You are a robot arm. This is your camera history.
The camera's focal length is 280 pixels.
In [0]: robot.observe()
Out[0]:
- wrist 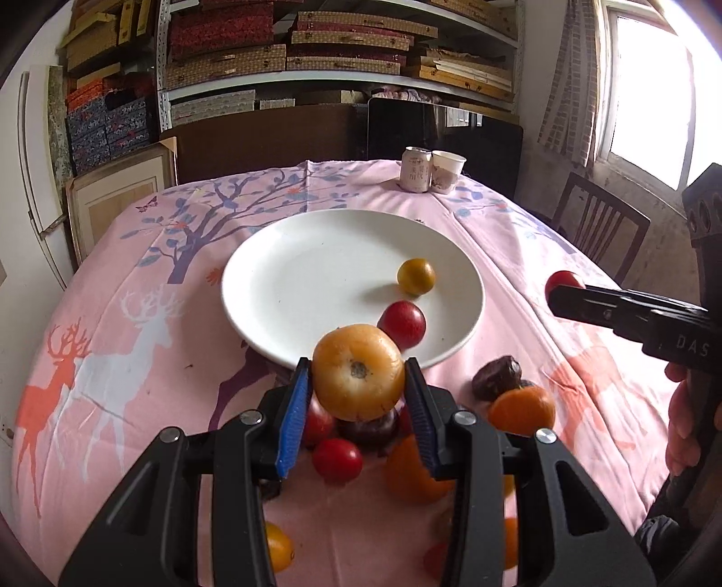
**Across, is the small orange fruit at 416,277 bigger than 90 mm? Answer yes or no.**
No

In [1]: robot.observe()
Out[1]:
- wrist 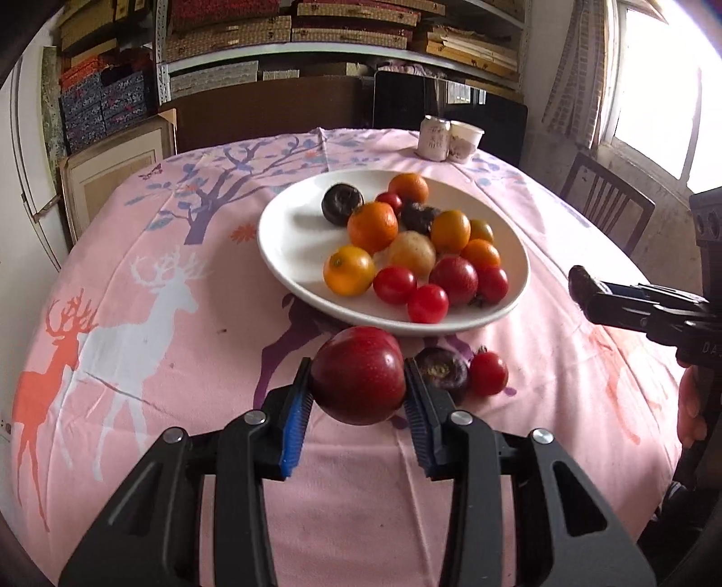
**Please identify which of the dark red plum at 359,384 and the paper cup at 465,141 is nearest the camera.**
dark red plum

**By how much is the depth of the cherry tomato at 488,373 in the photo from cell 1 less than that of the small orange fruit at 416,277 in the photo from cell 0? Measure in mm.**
112

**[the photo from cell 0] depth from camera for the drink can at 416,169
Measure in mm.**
513

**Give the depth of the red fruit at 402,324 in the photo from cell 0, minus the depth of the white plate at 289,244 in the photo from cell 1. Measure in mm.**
-34

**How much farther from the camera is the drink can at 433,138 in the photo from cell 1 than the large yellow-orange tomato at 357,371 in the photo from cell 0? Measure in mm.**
366

